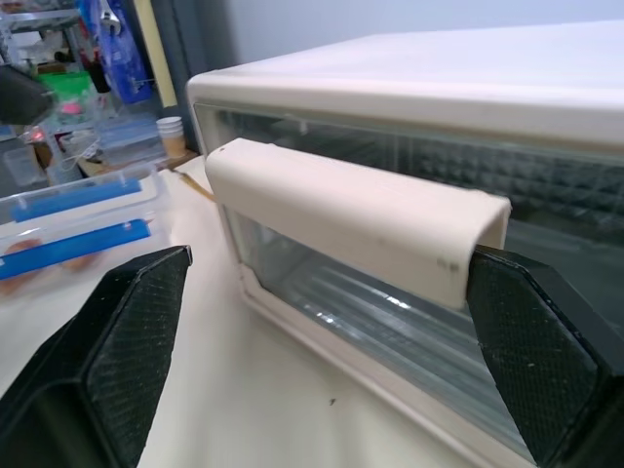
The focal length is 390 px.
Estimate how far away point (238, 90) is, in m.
0.197
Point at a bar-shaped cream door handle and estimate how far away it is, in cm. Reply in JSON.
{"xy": [351, 215], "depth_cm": 11.6}
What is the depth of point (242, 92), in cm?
19.6
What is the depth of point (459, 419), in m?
0.187
